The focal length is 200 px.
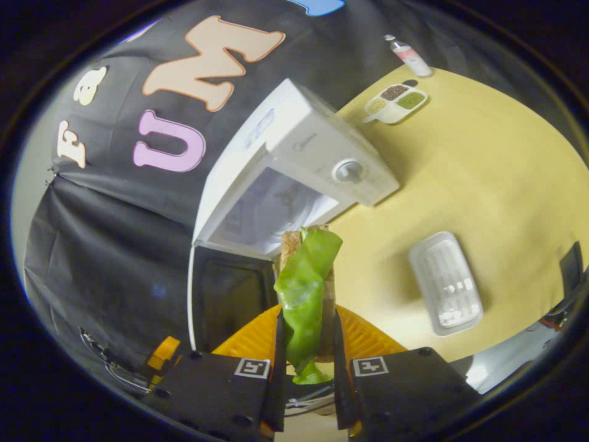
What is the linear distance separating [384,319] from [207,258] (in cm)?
40.7

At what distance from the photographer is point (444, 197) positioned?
0.259 m

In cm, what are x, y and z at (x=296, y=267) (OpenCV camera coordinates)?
(0.1, 3.4, 12.3)

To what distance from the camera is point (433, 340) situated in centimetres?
19.2

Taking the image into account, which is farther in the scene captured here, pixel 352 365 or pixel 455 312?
pixel 455 312

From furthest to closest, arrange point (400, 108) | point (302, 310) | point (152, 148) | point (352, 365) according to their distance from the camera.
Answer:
point (152, 148), point (400, 108), point (302, 310), point (352, 365)

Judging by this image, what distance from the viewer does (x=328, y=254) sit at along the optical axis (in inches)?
5.35

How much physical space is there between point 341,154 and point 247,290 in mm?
407

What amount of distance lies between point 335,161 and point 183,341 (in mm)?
1152

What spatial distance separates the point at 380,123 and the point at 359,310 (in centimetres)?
49.0

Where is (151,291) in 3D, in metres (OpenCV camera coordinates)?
(-0.822, 0.439, 0.824)

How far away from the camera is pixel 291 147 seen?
228mm

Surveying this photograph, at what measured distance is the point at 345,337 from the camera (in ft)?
0.291

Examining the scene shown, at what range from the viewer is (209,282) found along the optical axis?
402 mm

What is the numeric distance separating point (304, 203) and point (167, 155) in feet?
1.921

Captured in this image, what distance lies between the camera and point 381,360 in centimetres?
5.6

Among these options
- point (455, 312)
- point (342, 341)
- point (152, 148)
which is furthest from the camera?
point (152, 148)

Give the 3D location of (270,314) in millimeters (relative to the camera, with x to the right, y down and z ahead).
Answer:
(-17, 71, 118)

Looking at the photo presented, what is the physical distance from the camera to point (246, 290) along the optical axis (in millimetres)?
452

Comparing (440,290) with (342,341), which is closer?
(342,341)

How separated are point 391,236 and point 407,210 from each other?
0.195 feet

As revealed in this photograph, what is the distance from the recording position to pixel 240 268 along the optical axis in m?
0.476

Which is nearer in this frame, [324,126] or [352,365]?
[352,365]
